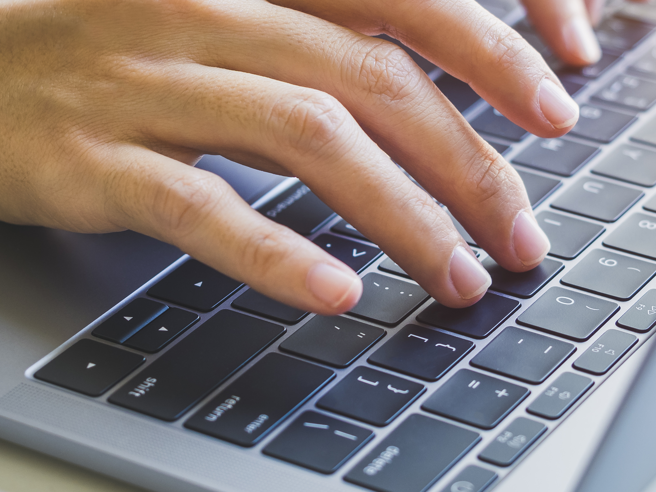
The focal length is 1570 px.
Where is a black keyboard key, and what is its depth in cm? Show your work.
Pixel: (196, 365)
Edge pixels: (125, 407), (268, 321)
Apparent size = sqrt((268 - 125)^2 + (407 - 321)^2) = 167 px
Real size ≈ 3.7 cm
Depth = focal length * real size / apparent size = 1570 * 3.7 / 167 = 34.8 cm
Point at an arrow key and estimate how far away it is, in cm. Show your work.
Pixel: (90, 367)
Edge pixels: (35, 375), (146, 358)
Apparent size = sqrt((146 - 35)^2 + (375 - 358)^2) = 112 px
Real size ≈ 2.5 cm
Depth = focal length * real size / apparent size = 1570 * 2.5 / 112 = 35.0 cm
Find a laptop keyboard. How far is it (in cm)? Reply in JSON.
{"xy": [535, 320], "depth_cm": 36.3}
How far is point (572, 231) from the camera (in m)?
0.398
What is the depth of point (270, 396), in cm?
34.3
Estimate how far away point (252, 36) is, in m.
0.394
